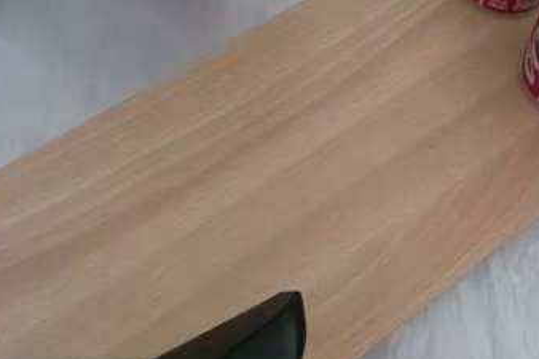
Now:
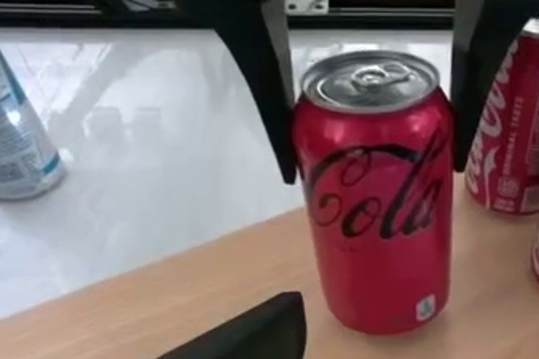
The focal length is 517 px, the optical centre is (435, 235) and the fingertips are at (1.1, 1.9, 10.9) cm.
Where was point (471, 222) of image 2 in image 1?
[465, 22]
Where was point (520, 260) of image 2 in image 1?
[512, 67]
